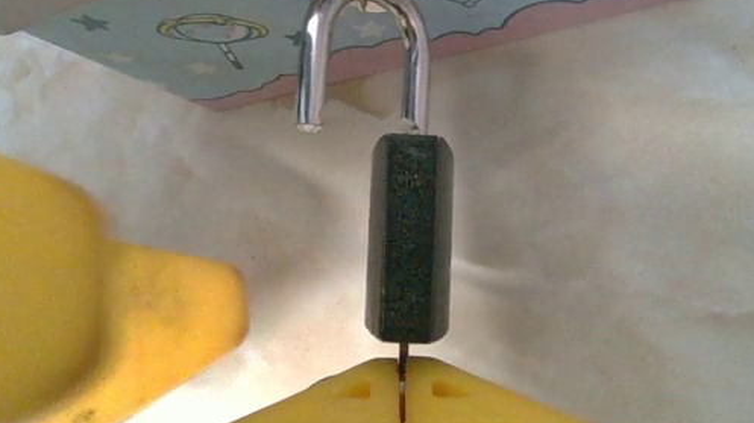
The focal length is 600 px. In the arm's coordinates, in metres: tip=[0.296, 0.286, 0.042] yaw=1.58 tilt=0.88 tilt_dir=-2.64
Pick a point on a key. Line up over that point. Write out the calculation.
Key: at (402, 361)
Where the gripper would land: (476, 381)
Gap right in the image ≈ 0.004 m
Gap up in the image ≈ 0.005 m
Image right, in the arm's axes = (cos(yaw), sin(yaw)) = (cos(1.58), sin(1.58)) = (-0.009, 1.000)
Image up, in the arm's axes = (-sin(yaw), cos(yaw)) = (-1.000, -0.009)
Move = gap right * image right + gap up * image up = 0.004 * (-0.009, 1.000) + 0.005 * (-1.000, -0.009) = (-0.005, 0.004) m
Goal = tip + move = (0.296, 0.286) + (-0.005, 0.004) = (0.291, 0.290) m
Length of the move = sqrt((-0.005)^2 + 0.004^2) = 0.006 m
Lined up before moving (within 0.02 m)? 0.006 < 0.02, so yes
